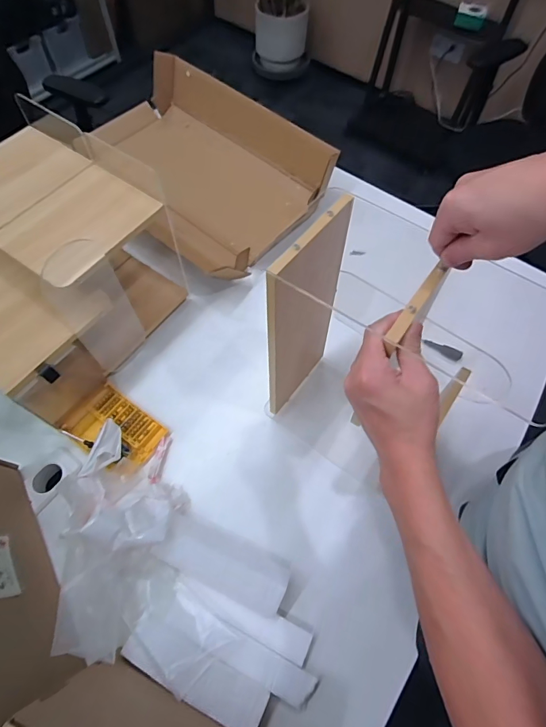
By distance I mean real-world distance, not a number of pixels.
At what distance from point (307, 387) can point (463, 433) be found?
0.295m

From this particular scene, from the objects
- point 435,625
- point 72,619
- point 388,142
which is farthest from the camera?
point 388,142

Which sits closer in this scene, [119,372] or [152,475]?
[152,475]

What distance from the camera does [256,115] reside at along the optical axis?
939 millimetres

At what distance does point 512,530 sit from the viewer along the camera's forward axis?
0.336 metres

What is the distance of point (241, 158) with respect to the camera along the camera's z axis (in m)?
1.138

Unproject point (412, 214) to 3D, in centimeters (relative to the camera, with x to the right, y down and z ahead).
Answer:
(33.6, -35.8, 93.6)

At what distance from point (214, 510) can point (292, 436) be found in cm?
18.1

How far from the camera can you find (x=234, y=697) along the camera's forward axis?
1.661 ft

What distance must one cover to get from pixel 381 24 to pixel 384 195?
1887 mm

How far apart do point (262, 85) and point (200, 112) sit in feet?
5.743

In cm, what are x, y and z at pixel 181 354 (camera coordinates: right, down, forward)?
(-17.6, -1.7, 74.8)

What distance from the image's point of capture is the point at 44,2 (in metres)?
1.956

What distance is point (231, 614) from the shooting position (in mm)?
557

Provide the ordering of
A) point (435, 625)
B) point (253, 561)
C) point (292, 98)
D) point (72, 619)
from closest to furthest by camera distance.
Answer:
point (435, 625) < point (72, 619) < point (253, 561) < point (292, 98)

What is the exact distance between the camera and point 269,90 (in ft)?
7.841

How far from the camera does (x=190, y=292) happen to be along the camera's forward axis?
0.818m

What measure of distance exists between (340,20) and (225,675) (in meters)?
2.869

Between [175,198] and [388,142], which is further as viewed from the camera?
[388,142]

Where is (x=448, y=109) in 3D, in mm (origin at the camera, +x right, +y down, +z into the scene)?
(923, -1342, 2056)

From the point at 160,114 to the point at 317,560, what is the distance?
1.138 metres

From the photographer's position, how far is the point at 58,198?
594 millimetres

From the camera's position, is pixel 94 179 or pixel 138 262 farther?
pixel 138 262
